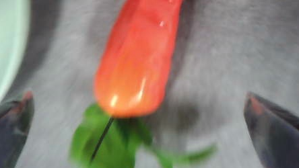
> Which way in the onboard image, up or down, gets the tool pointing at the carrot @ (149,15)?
up
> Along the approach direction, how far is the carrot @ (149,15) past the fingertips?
~4.6 cm
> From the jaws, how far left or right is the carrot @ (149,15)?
right 0.5 cm
